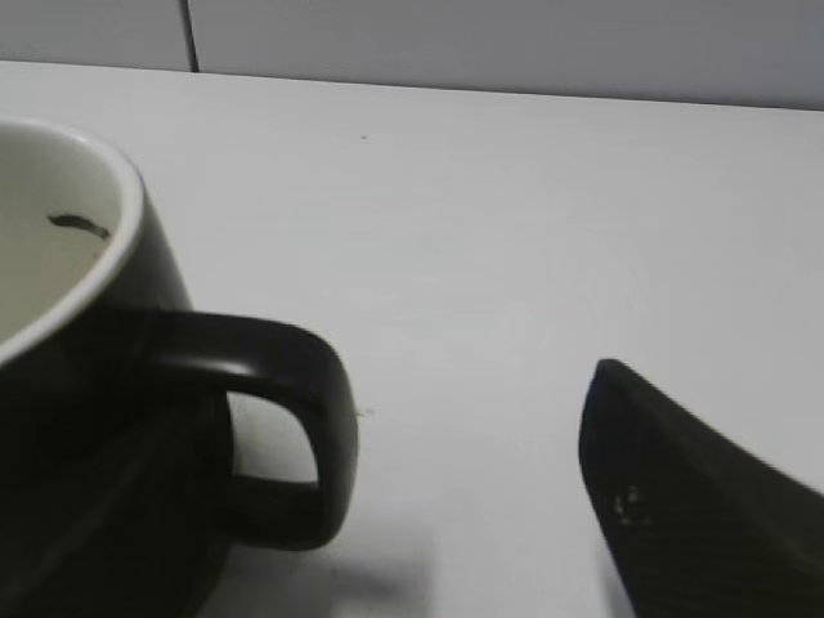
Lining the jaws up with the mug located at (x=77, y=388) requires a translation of 5 centimetres left and 2 centimetres up.
